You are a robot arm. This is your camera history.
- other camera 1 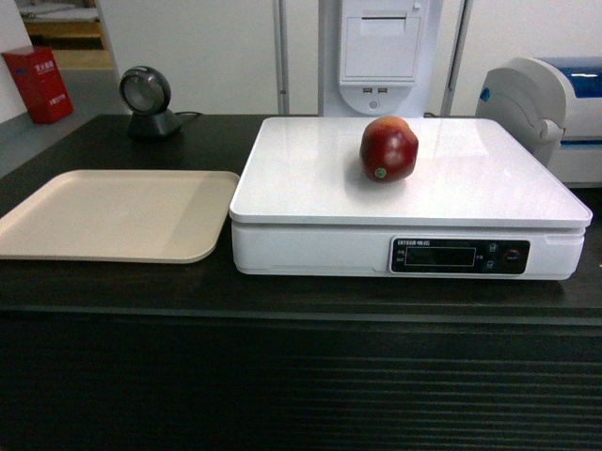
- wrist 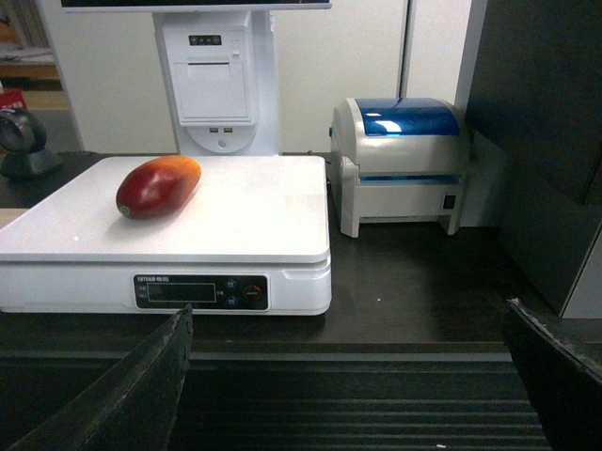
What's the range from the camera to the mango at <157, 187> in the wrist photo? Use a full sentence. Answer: Relative to the camera, the mango at <157, 187> in the wrist photo sits at a depth of 0.390 meters.
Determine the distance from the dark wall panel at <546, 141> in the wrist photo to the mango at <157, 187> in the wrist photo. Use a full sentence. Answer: The dark wall panel at <546, 141> in the wrist photo and the mango at <157, 187> in the wrist photo are 0.367 meters apart.
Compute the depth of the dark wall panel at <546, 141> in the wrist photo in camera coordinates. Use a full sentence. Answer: The range from the camera to the dark wall panel at <546, 141> in the wrist photo is 0.324 meters.
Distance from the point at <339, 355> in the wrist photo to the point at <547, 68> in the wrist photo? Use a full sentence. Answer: The 3D distance between the point at <547, 68> in the wrist photo and the point at <339, 355> in the wrist photo comes to 0.323 meters.
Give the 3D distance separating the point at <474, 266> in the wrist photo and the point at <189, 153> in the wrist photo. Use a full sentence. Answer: Measured in 3D, the distance from the point at <474, 266> in the wrist photo to the point at <189, 153> in the wrist photo is 0.507 meters.
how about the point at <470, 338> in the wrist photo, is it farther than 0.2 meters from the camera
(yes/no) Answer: yes
